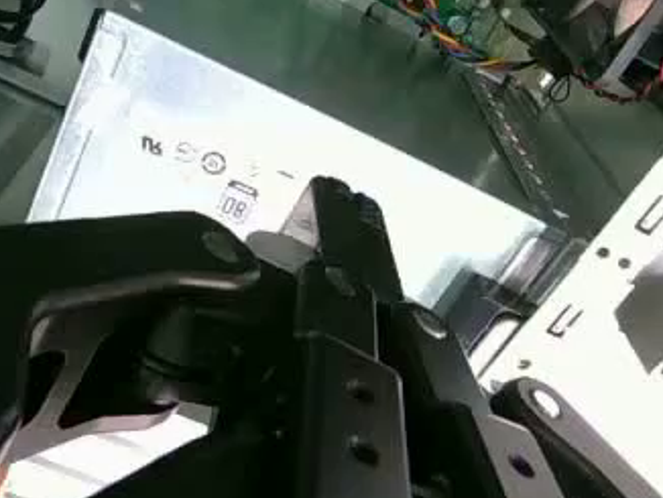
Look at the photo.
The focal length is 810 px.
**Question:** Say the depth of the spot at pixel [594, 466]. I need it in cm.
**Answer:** 10.6 cm.

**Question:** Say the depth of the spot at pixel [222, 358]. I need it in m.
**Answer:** 0.112 m.

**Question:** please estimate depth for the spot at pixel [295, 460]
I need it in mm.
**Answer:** 79 mm.

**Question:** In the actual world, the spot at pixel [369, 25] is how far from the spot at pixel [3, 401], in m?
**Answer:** 0.292 m.

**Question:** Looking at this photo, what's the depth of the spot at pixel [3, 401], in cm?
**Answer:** 7.1 cm.

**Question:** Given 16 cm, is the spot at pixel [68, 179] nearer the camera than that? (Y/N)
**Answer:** N.

